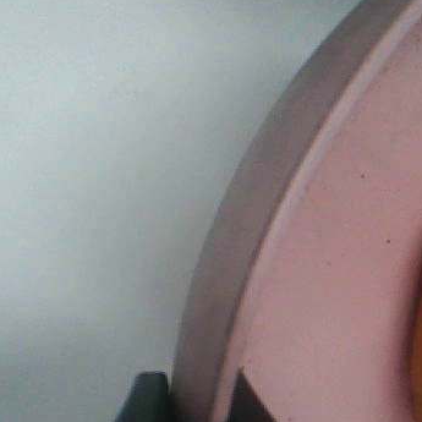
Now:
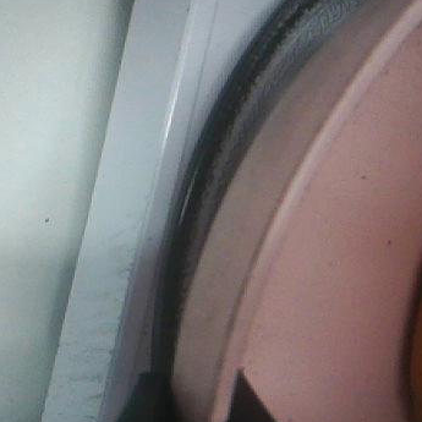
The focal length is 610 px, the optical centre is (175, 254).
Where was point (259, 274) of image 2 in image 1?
moved
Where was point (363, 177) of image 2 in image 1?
moved
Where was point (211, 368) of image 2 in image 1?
moved
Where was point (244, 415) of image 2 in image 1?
on the gripper
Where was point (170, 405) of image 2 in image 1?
on the gripper
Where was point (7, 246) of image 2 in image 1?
out of view
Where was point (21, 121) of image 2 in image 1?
out of view
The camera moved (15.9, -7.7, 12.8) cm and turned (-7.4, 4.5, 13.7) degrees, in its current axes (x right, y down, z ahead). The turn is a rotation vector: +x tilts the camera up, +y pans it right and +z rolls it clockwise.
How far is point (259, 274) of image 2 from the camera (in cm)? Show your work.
In image 1: it moved, so can't triangulate
Depth by eye ~ 8.6 cm
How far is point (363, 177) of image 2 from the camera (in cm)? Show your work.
In image 1: it moved, so can't triangulate
Depth by eye ~ 12.4 cm
